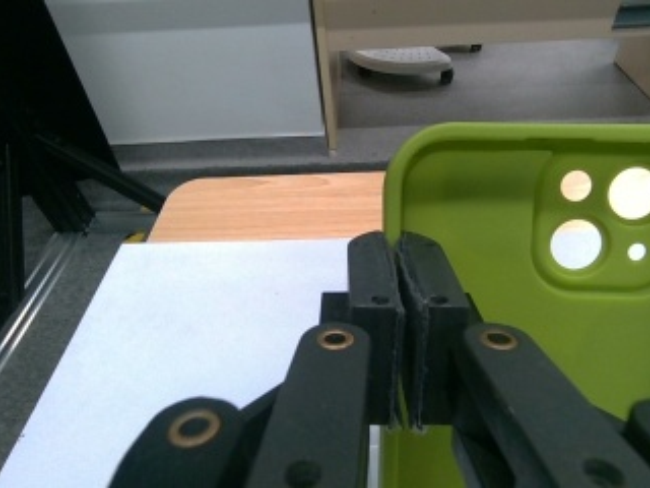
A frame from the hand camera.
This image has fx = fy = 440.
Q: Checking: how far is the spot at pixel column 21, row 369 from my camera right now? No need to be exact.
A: The spot at pixel column 21, row 369 sits about 102 cm away.
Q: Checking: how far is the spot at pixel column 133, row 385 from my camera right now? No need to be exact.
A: The spot at pixel column 133, row 385 sits about 22 cm away.
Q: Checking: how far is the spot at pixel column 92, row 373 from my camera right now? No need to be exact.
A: The spot at pixel column 92, row 373 sits about 23 cm away.
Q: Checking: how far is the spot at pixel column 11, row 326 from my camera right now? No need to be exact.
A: The spot at pixel column 11, row 326 sits about 108 cm away.
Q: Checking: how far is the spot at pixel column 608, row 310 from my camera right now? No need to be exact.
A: The spot at pixel column 608, row 310 sits about 12 cm away.
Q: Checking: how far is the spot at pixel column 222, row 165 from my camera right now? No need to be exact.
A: The spot at pixel column 222, row 165 sits about 145 cm away.
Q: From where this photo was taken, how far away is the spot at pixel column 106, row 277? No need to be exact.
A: It's about 28 cm away.
